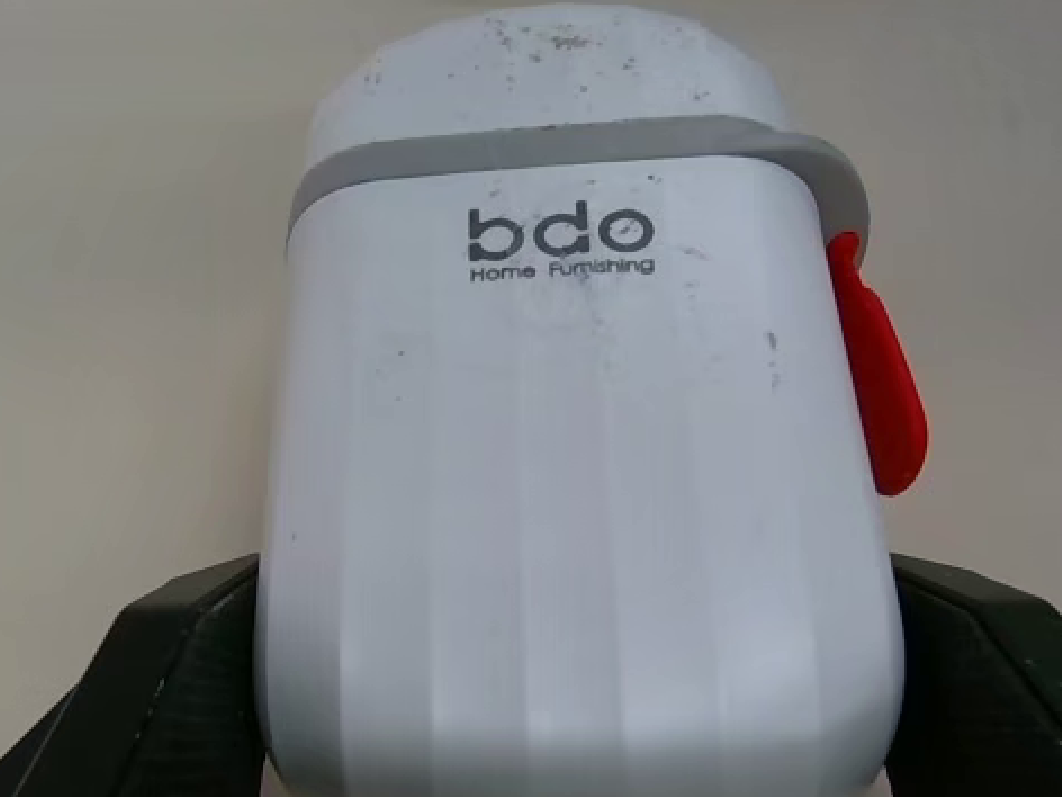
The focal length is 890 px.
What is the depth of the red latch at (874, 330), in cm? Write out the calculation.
Physical size ≈ 3.0 cm
Endpoints: (853, 233), (908, 486)
Size in pixels = √((908 − 853)² + (486 − 233)²) = 259 px
Distance = focal length × physical size ÷ size in pixels = 890 × 3.0 ÷ 259 = 10.3 cm
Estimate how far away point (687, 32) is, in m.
0.101
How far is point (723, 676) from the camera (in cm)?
6.9
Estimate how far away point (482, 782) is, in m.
0.068
